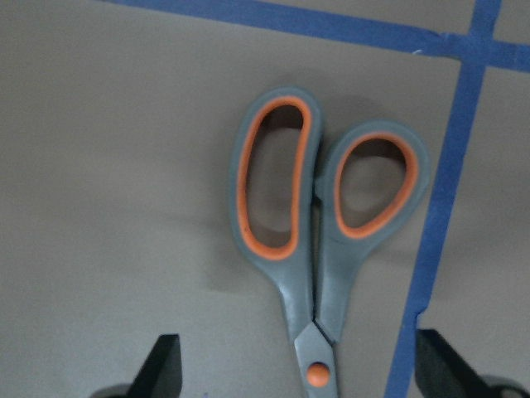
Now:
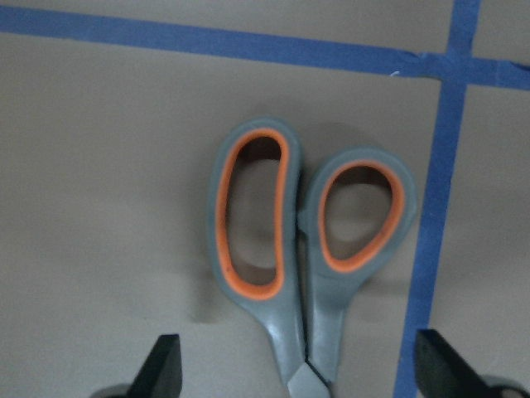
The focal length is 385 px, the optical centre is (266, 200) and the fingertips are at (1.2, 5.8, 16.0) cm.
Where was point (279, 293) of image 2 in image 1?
[292, 255]
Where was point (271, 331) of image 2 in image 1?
[282, 290]
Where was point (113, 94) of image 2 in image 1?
[146, 57]
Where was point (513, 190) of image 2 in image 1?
[522, 171]
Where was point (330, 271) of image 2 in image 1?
[342, 237]
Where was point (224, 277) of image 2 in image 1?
[241, 236]
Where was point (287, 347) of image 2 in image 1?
[296, 306]
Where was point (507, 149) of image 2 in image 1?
[520, 131]
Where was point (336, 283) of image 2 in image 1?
[347, 249]
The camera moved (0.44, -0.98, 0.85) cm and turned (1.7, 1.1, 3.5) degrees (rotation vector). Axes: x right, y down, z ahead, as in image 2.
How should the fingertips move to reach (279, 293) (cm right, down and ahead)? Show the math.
Same point in image 1: (292, 255)
Lens distortion: small
Without the rotation = (292, 255) rotated by (-1.7, -1.1, -3.5) degrees = (288, 265)
Parallax in y = 265 - 293 = -28 px
Pixels from centre = 265 - 200 = 65 px
Depth = (focal length * move down - pixels from centre * move ahead) / parallax = (385 * (-0.98) - 65 * 0.85) / (-28) = (-377.3 - 55.25) / (-28) = -432.55 / (-28) = 15.4 cm
Right of the camera = (x - centre x) * depth / focal length = (279 - 266) * 15.4 / 385 = 0.5 cm
Down from the camera = (y - centre y) * depth / focal length = (293 - 200) * 15.4 / 385 = 3.7 cm
Offset = (right, down, depth) - fingertips = (0.5, 3.7, 15.4) - (1.2, 5.8, 16.0) = (-0.7, -2.1, -0.6) cm
If I closed now, would that point be between the fingertips? no
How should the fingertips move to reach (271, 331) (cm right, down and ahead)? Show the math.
Same point in image 1: (282, 290)
Lens distortion: small
Without the rotation = (282, 290) rotated by (-1.7, -1.1, -3.5) degrees = (281, 301)
Parallax in y = 301 - 331 = -30 px
Pixels from centre = 301 - 200 = 101 px
Depth = (focal length * move down - pixels from centre * move ahead) / parallax = (385 * (-0.98) - 101 * 0.85) / (-30) = (-377.3 - 85.85) / (-30) = -463.15 / (-30) = 15.4 cm
Right of the camera = (x - centre x) * depth / focal length = (271 - 266) * 15.4 / 385 = 0.2 cm
Down from the camera = (y - centre y) * depth / focal length = (331 - 200) * 15.4 / 385 = 5.2 cm
Offset = (right, down, depth) - fingertips = (0.2, 5.2, 15.4) - (1.2, 5.8, 16.0) = (-1.0, -0.6, -0.6) cm
If I closed now, would that point be between the fingertips? yes
